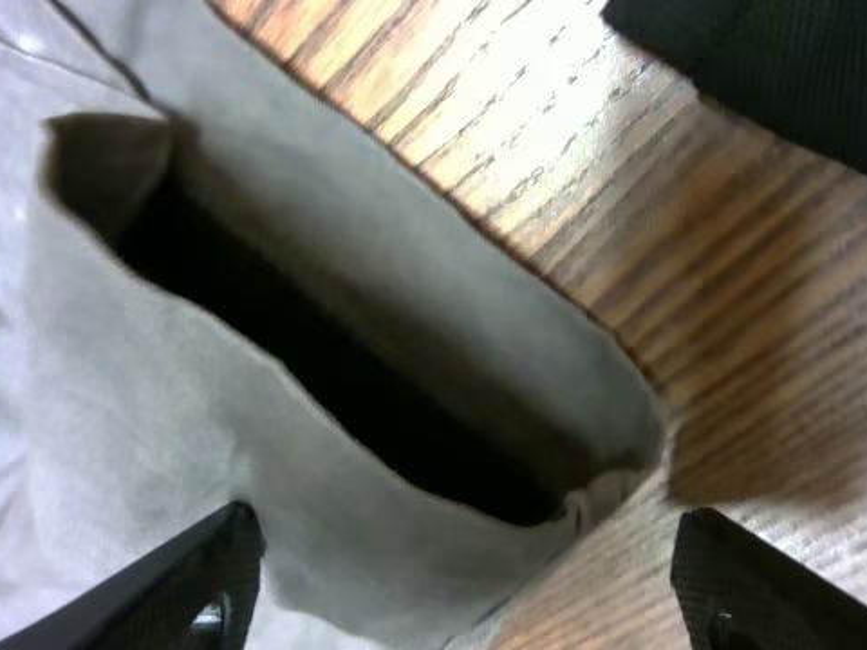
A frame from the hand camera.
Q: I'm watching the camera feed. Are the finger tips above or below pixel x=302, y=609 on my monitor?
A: Above.
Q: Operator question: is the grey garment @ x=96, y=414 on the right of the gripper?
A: No.
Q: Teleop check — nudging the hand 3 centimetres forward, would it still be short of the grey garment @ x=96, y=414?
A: No.
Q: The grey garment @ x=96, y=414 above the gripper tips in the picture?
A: Yes.
